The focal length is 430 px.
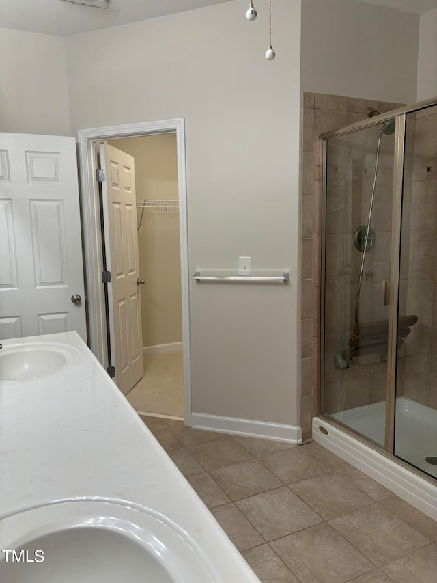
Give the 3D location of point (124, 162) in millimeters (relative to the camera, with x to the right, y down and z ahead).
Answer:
(-765, -1051, 3488)

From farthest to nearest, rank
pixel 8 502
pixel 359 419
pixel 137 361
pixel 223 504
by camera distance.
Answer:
pixel 137 361, pixel 359 419, pixel 223 504, pixel 8 502

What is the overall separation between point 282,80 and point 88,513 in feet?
7.98

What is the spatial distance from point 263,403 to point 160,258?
92.2 inches

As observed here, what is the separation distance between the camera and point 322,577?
5.51 feet

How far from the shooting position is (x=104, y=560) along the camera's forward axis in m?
0.71

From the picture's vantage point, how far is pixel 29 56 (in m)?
2.84

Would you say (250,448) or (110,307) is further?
(110,307)

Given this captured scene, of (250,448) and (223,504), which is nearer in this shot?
(223,504)

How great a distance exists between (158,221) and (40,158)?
1.87 meters

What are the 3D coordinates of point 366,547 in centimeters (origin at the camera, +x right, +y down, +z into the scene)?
(63, 110, 183)

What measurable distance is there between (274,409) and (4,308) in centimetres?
187

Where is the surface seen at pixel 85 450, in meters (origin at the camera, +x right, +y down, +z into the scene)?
(-0.30, 0.35, 0.95)

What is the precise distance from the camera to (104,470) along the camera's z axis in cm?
86

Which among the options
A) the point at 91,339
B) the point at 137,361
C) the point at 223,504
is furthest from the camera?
the point at 137,361

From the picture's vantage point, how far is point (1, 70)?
9.16ft

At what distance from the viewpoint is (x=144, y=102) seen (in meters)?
2.76

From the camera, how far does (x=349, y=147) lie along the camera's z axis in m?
2.48

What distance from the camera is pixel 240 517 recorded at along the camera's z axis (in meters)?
2.04

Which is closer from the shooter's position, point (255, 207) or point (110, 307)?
point (255, 207)

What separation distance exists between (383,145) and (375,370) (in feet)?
4.18

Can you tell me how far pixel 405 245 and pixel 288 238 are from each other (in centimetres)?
65

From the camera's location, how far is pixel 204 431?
2.92m
